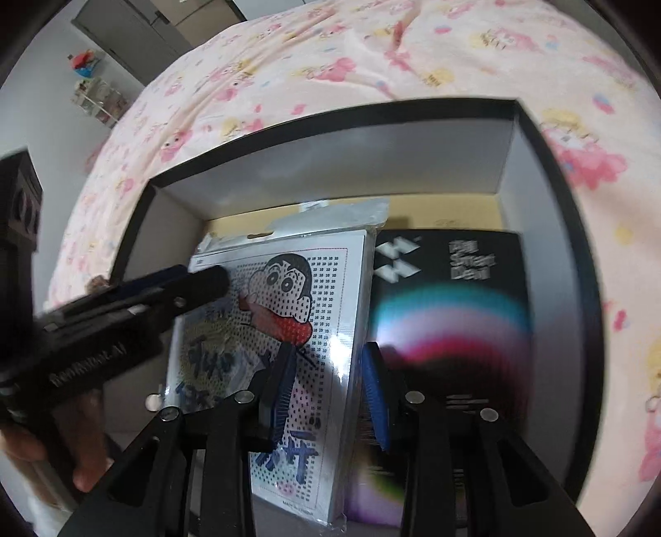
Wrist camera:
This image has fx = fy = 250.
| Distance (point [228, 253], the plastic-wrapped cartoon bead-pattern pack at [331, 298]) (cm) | 9.4 |
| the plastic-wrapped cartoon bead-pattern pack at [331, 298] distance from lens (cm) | 13.1 |
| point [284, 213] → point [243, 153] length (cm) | 6.7 |
